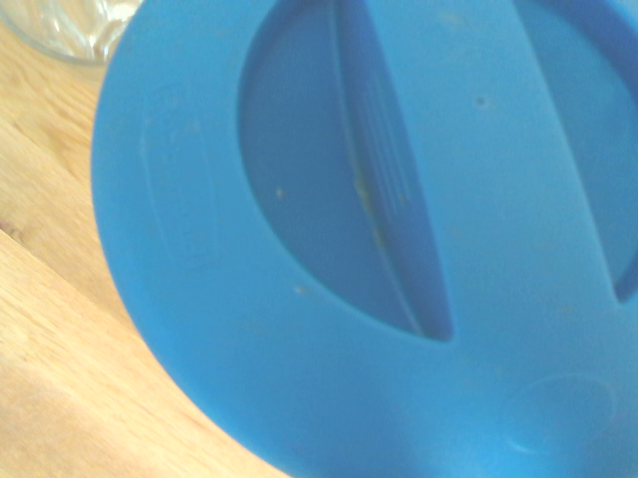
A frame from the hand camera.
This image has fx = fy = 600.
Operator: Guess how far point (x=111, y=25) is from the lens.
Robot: Around 358 mm
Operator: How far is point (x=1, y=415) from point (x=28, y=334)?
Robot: Around 49 mm
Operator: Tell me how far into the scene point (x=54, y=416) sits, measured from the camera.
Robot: Around 357 mm
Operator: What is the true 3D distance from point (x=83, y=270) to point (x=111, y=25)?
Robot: Around 145 mm
